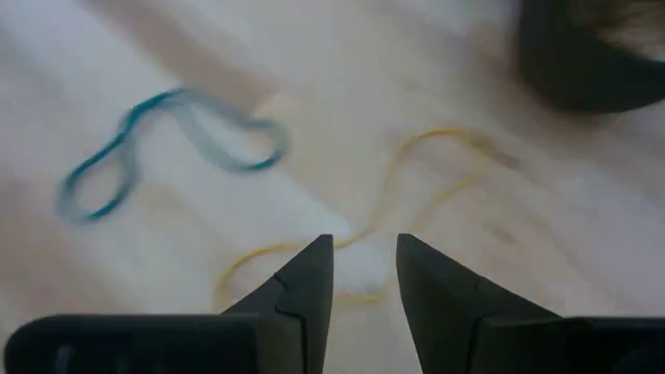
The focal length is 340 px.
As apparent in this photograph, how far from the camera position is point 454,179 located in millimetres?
174

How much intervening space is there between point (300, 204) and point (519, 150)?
120mm

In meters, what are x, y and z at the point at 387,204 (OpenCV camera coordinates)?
(0.026, 0.007, 0.170)

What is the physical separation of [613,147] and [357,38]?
155mm

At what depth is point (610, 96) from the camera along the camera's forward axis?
15.2 cm

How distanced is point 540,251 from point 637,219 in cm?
5.4

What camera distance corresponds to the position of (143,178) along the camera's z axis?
0.576 ft

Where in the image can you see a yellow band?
(416, 177)

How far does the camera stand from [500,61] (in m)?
0.200

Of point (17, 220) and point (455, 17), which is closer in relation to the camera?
point (17, 220)

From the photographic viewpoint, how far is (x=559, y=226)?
16.5cm

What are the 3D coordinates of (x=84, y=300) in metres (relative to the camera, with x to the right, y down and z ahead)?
(-0.116, 0.051, 0.155)

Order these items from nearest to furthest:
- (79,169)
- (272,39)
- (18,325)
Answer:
(18,325) < (79,169) < (272,39)

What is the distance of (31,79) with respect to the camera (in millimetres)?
198

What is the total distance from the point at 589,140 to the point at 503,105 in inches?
1.92

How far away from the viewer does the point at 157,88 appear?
0.638 feet

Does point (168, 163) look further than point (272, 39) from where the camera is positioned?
No

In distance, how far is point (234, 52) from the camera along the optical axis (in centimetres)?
20.3
